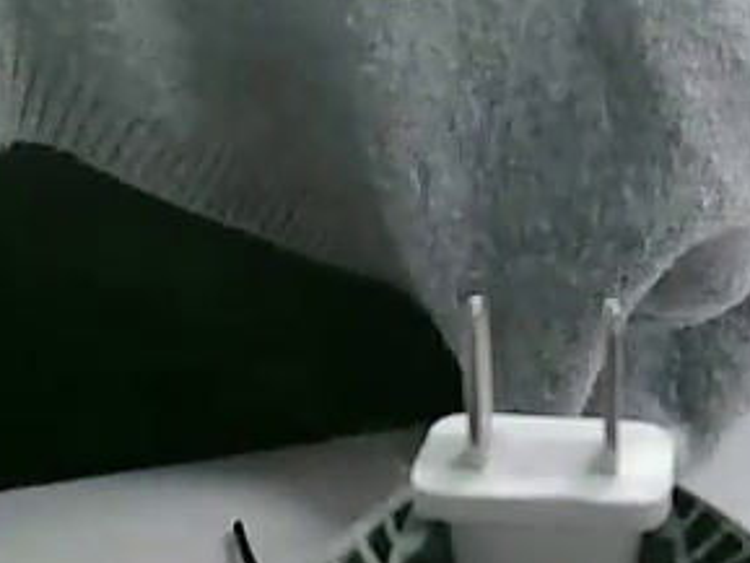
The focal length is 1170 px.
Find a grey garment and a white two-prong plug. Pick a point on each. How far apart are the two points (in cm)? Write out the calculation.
Grey garment: pixel (551, 68), depth ≈ 37.4 cm
White two-prong plug: pixel (546, 502), depth ≈ 11.8 cm
Gap in the image plane ≈ 8.9 cm
Depth gap = 37.4 − 11.8 = 25.6 cm
Straight-line distance = √(gap in the image plane² + depth gap²) = √(8.9² + 25.6²) = 27.1 cm
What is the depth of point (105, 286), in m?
0.438
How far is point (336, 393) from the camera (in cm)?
46.1
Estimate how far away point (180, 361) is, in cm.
45.0
